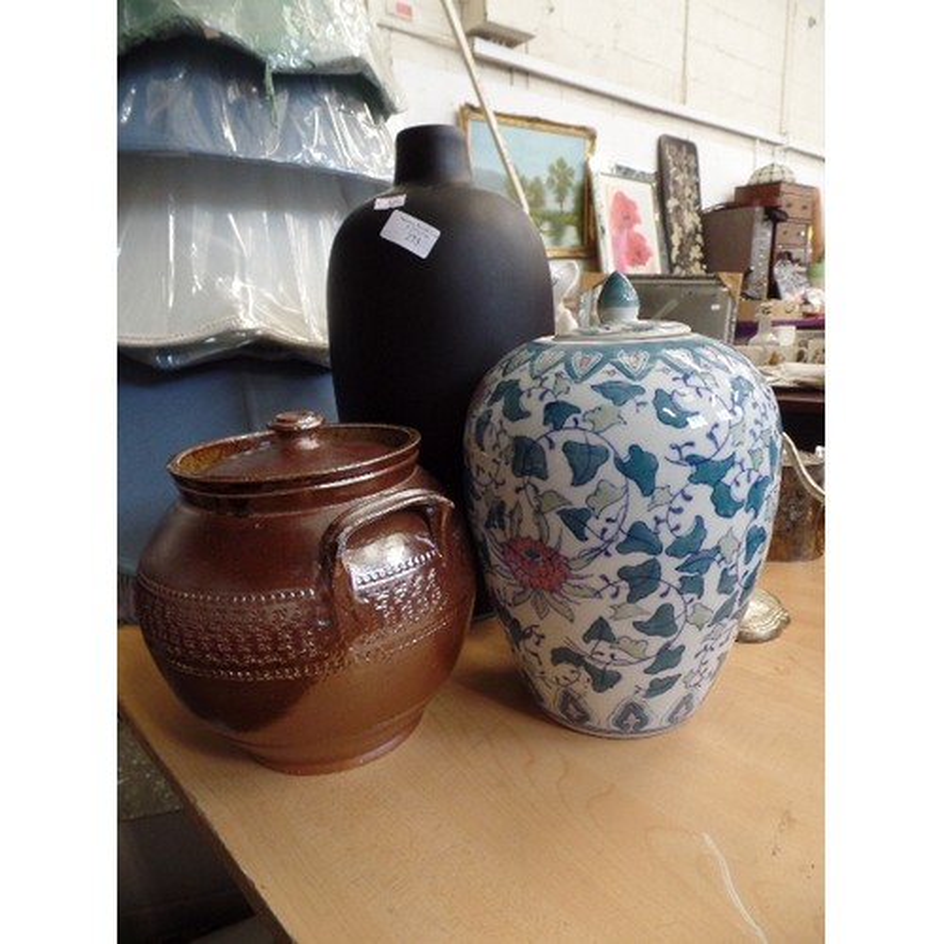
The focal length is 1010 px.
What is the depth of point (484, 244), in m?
0.734
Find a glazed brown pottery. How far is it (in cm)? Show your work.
Pixel: (306, 591)
Edge pixels: (306, 773), (310, 414)
Size in pixels = √((310 − 306)² + (773 − 414)²) = 359 px
Real size ≈ 20.9 cm
Distance = focal length × real size / size in pixels = 1010 × 20.9 / 359 = 58.8 cm
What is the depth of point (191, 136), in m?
0.818
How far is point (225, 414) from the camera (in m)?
0.910
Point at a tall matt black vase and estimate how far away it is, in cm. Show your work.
Pixel: (433, 295)
Edge pixels: (421, 461), (455, 129)
Size in pixels = √((455 − 421)² + (461 − 129)²) = 334 px
Real size ≈ 24.7 cm
Distance = focal length × real size / size in pixels = 1010 × 24.7 / 334 = 74.7 cm
